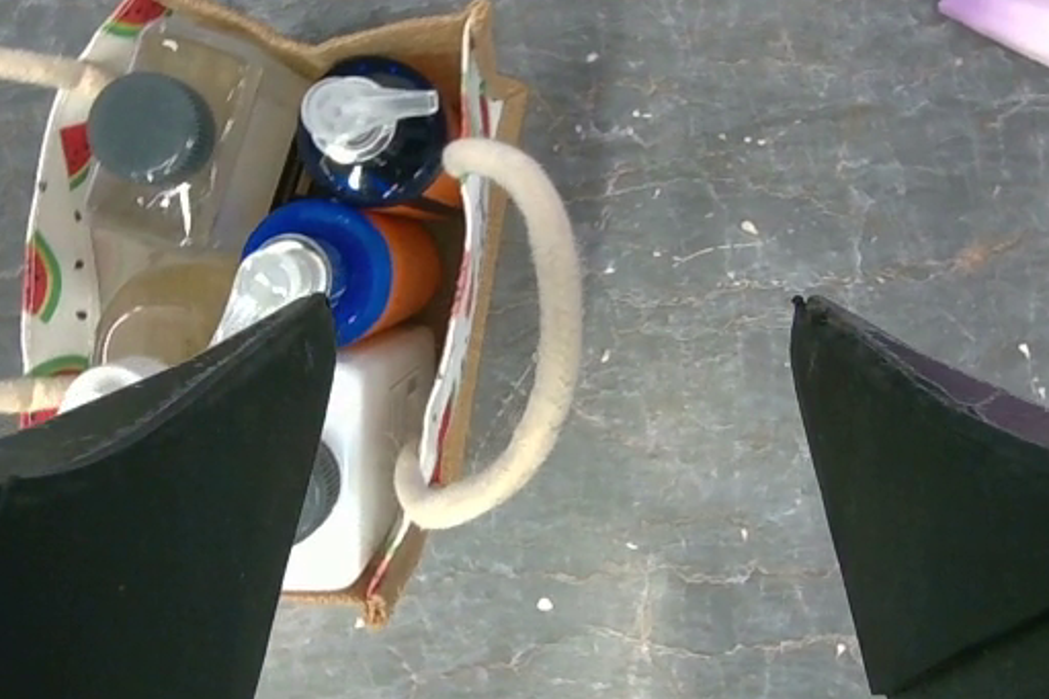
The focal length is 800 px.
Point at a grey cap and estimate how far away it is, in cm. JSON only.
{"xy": [148, 128], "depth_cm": 24.5}
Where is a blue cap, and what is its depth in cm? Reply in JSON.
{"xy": [334, 263], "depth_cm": 27.0}
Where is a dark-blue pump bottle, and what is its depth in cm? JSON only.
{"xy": [369, 132], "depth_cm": 26.0}
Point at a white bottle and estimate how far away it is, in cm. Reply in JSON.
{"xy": [365, 460], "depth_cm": 26.4}
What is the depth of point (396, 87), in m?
0.28
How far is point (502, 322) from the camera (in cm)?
42.4
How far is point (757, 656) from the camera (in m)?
0.42
